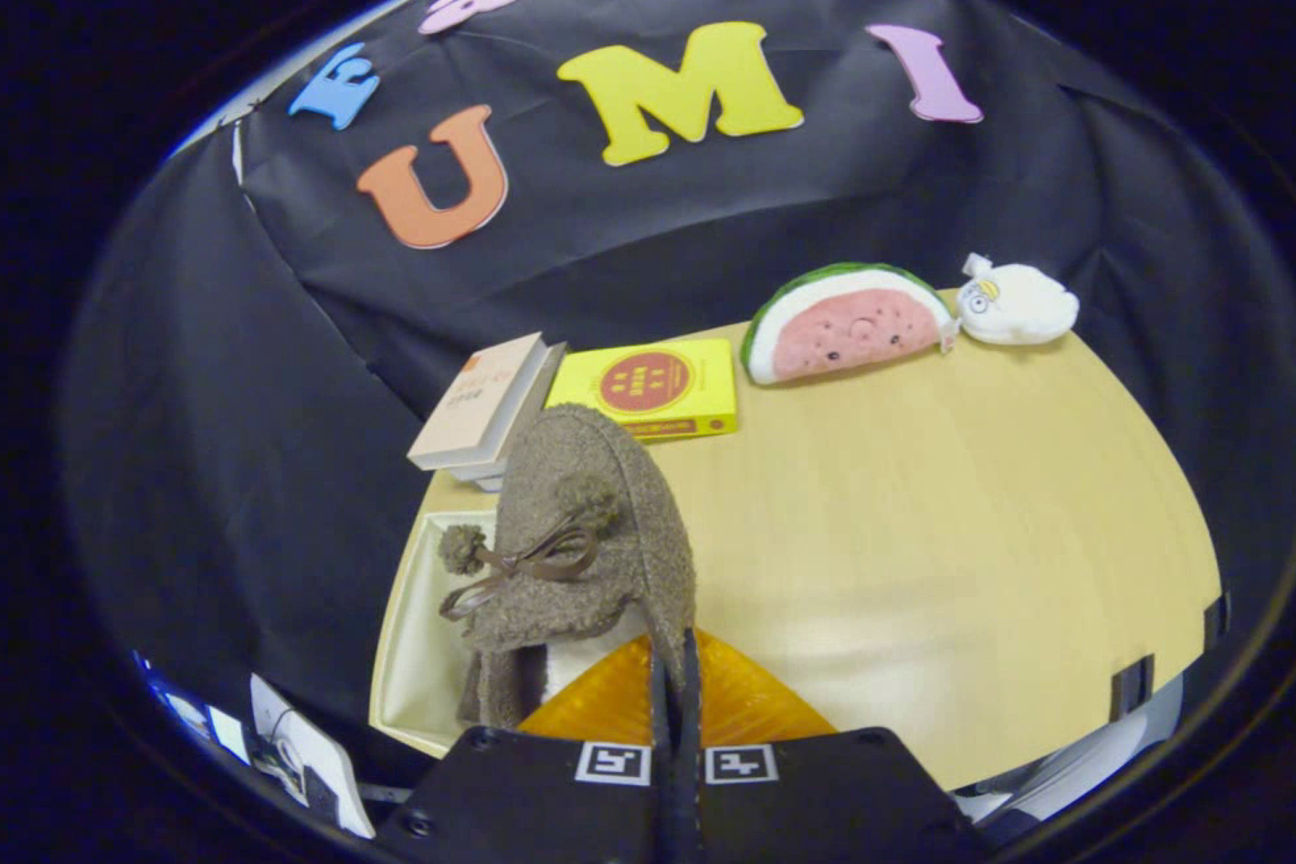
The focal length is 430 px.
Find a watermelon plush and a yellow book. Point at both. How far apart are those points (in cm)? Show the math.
Watermelon plush: pixel (854, 316), depth ≈ 49.4 cm
Yellow book: pixel (661, 384), depth ≈ 57.4 cm
Gap in the image plane ≈ 26.8 cm
Depth gap = 57.4 − 49.4 = 8.0 cm
Total distance = √(gap in the image plane² + depth gap²) = √(26.8² + 8.0²) = 28.0 cm
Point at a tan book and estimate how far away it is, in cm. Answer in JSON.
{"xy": [467, 424], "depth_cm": 54.8}
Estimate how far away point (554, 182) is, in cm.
59.3
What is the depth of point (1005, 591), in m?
0.302
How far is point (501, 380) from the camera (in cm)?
60.4
